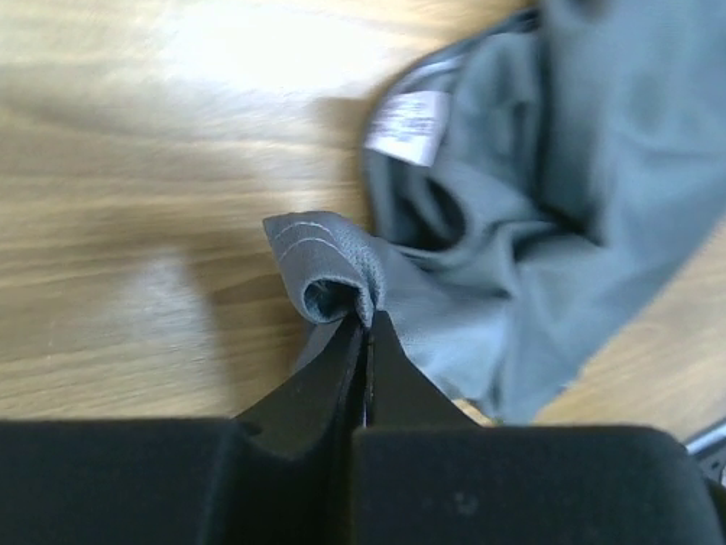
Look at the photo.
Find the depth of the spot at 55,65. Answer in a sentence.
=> Relative to the camera, the spot at 55,65 sits at a depth of 16.0 centimetres.
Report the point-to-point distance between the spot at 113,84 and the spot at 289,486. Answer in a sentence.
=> Between the spot at 113,84 and the spot at 289,486, the distance is 15.8 centimetres.
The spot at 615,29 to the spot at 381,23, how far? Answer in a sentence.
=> Between the spot at 615,29 and the spot at 381,23, the distance is 9.6 centimetres.
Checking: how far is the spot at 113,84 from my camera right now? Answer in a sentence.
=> From the look of it, the spot at 113,84 is 16.9 centimetres from the camera.
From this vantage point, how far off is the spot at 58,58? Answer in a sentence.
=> The image puts the spot at 58,58 at a depth of 16.0 centimetres.
